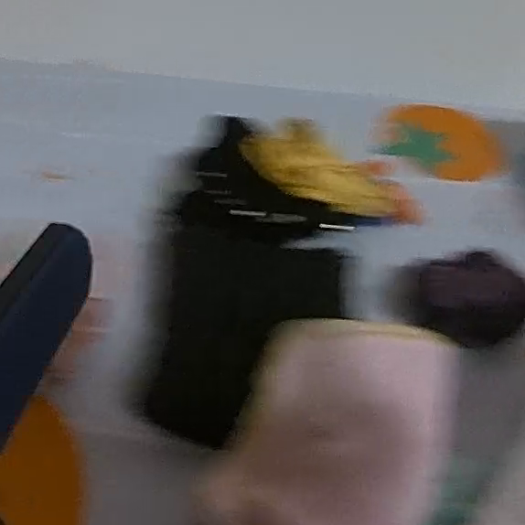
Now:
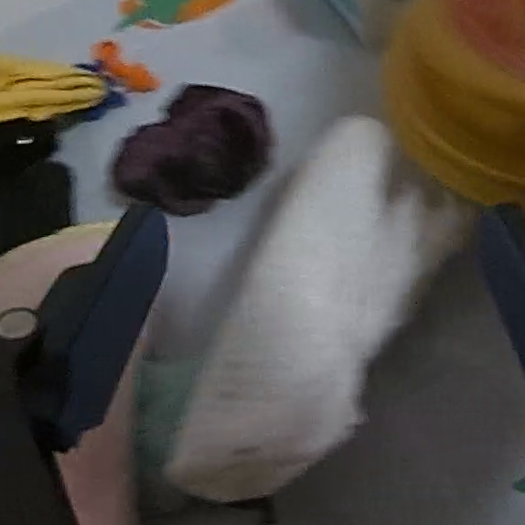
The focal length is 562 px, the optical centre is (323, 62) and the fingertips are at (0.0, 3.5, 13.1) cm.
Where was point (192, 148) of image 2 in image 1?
[500, 304]
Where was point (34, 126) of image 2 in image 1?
[331, 214]
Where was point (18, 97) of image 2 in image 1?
[344, 186]
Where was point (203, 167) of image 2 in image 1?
[496, 320]
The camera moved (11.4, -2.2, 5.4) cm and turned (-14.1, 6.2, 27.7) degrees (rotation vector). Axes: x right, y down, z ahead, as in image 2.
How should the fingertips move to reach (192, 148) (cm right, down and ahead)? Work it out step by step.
In image 1: (500, 304)
Lens distortion: too large to triangulate
Depth: about 17.7 cm
Right of the camera = (x - centre x) * depth / focal length = (192 - 323) * 17.7 / 562 = -4.1 cm
Down from the camera = (y - centre y) * depth / focal length = (148 - 62) * 17.7 / 562 = 2.7 cm
From the fingertips = (right, down, depth) - fingertips = (-4.1, 2.7, 17.7) - (0.0, 3.5, 13.1) = (-4.1, -0.8, 4.6) cm
Between the fingers? no
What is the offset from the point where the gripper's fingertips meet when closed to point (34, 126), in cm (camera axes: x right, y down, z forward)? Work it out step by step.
In image 1: (331, 214)
Lens distortion: too large to triangulate
Depth: about 21.4 cm
Right of the camera: about -12.2 cm
Down from the camera: about 2.7 cm
From the fingertips = (right, down, depth) - fingertips = (-12.2, 2.7, 21.4) - (0.0, 3.5, 13.1) = (-12.2, -0.8, 8.3) cm
Between the fingers? no
